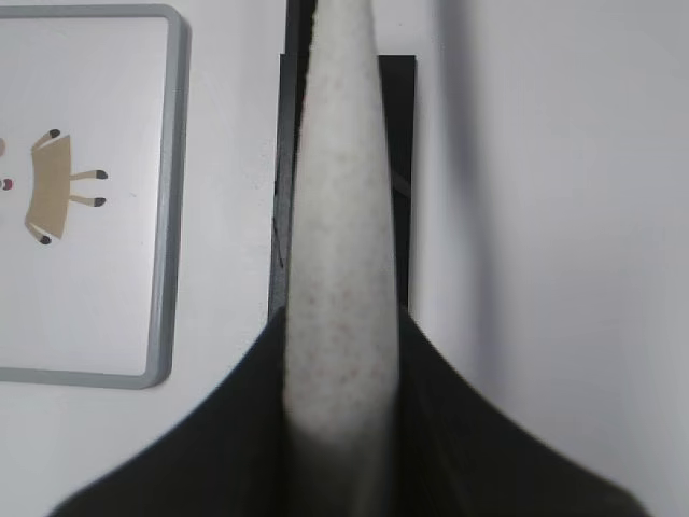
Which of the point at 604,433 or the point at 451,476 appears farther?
the point at 604,433

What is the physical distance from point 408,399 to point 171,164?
0.254m

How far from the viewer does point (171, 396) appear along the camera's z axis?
0.300 m

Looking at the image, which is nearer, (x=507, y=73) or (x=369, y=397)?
(x=369, y=397)

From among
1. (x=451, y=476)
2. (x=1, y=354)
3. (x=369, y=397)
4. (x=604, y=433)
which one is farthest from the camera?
(x=1, y=354)

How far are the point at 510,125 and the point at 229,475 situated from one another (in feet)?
0.884

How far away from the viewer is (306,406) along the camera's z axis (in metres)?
0.081

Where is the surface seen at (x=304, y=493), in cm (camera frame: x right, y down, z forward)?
(-0.6, 3.9, 8.1)

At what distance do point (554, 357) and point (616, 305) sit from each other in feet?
0.139

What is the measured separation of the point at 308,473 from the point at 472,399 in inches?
1.07

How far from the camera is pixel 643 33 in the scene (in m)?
0.290

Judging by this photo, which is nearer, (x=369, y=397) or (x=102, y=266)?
(x=369, y=397)

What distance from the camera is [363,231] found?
0.279 ft

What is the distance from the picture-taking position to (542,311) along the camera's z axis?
0.287m

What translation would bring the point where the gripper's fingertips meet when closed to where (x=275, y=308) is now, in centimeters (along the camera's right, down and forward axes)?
(-3.9, 1.4, 17.4)

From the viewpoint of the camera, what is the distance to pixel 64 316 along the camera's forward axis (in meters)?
0.302

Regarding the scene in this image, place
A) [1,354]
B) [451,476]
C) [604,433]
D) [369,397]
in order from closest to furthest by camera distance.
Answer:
[451,476], [369,397], [604,433], [1,354]

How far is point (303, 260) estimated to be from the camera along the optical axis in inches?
3.37

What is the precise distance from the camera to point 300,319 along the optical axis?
0.276 ft

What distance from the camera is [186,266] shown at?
0.304 m

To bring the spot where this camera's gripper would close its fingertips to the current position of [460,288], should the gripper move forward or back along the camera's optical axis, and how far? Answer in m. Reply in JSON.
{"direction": "forward", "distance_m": 0.170}

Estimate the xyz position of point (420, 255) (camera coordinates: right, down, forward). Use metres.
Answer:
(0.041, 0.010, 0.294)

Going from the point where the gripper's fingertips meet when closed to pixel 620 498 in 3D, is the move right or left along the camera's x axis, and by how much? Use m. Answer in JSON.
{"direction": "right", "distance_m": 0.030}

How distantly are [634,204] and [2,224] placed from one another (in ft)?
1.160

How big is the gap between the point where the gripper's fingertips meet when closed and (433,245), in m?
0.181

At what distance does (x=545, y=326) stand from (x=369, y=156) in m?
0.231

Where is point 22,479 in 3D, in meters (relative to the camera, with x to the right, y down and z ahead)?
(-0.186, 0.138, 0.303)
